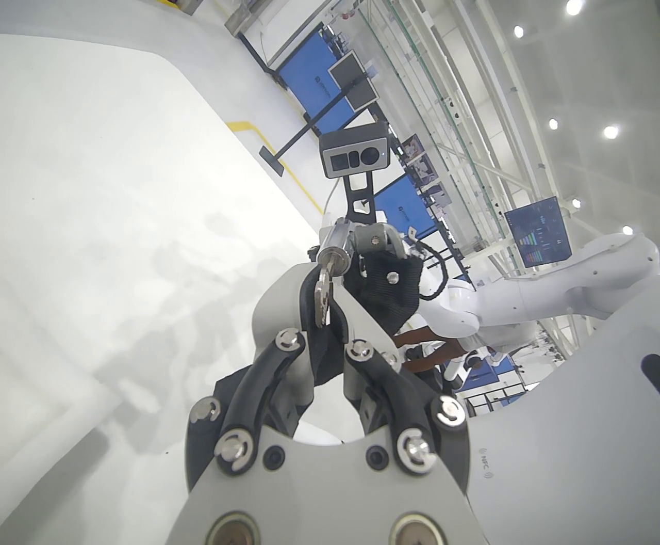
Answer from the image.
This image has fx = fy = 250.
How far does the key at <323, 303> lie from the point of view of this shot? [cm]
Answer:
Its depth is about 12.6 cm.
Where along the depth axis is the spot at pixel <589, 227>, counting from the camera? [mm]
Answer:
3526 mm from the camera.
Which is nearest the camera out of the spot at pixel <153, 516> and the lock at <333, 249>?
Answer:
The lock at <333, 249>, I think.
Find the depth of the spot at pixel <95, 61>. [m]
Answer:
Maybe 0.330 m.
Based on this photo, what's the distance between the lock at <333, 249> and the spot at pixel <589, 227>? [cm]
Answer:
Estimated: 539.7 cm.
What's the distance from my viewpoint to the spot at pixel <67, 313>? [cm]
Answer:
Maybe 19.3 cm.
